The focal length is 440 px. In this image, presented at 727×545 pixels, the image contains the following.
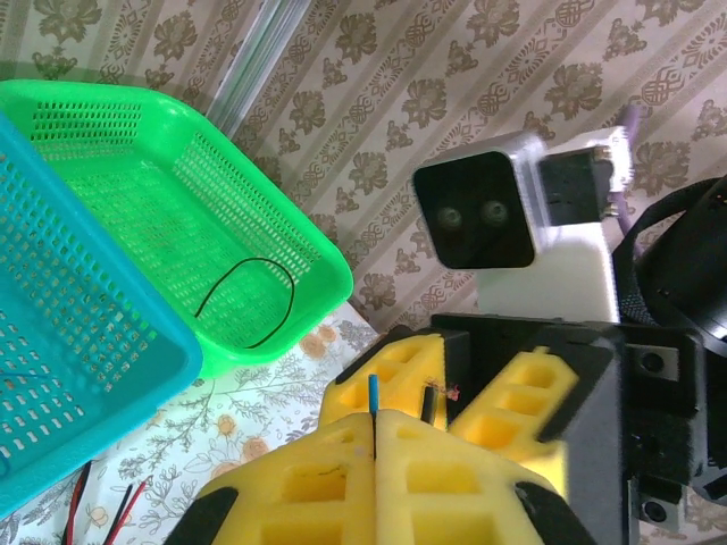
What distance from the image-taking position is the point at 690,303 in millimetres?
173

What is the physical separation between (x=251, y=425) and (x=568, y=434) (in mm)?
410

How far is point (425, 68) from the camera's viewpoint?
61.8cm

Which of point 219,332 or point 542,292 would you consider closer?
point 542,292

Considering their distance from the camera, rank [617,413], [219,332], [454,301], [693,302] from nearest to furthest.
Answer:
[617,413] < [693,302] < [219,332] < [454,301]

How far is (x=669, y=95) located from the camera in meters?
0.517

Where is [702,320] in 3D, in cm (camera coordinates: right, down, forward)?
(13.0, 1.8, 17.0)

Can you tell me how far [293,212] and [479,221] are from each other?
458 millimetres

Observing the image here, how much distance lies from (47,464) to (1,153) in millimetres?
277

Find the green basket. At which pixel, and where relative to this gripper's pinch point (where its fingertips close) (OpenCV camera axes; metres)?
(136, 148), offset (-0.313, -0.203, 0.499)

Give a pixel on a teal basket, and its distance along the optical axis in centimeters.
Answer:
[68,375], 36.8 centimeters

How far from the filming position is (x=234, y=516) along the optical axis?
5.8cm

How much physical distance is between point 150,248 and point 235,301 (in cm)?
11.7

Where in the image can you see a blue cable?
(373, 393)

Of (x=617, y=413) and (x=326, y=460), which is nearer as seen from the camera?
(x=326, y=460)

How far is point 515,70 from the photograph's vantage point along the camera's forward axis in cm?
57.4

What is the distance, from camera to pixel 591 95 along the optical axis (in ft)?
1.797

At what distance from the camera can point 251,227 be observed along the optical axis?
610mm

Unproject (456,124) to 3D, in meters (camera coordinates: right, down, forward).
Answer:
(0.125, -0.210, 0.622)

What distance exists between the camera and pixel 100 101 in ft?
1.660

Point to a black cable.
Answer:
(292, 282)
